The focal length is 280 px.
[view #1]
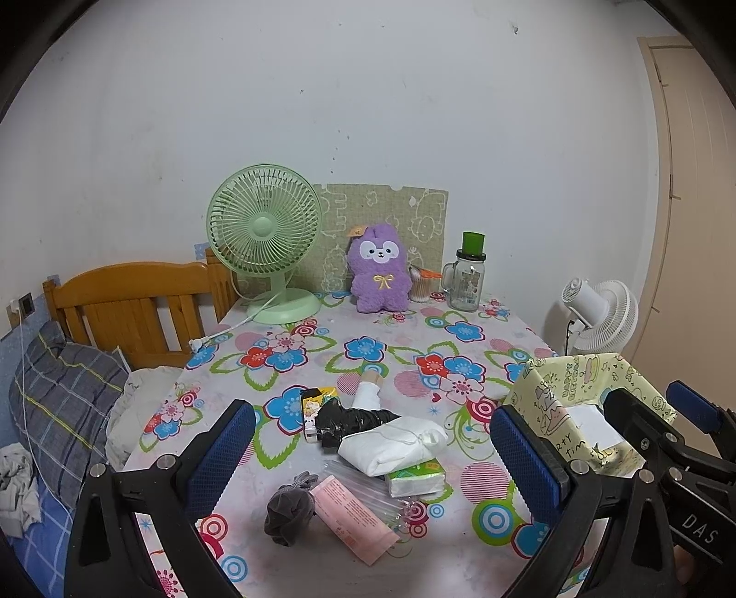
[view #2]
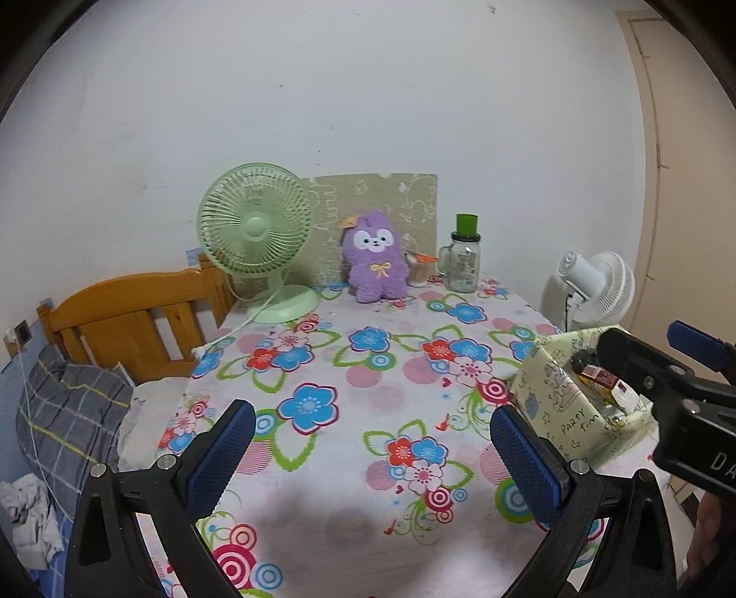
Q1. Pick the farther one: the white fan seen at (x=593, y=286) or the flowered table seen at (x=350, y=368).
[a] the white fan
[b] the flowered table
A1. [a] the white fan

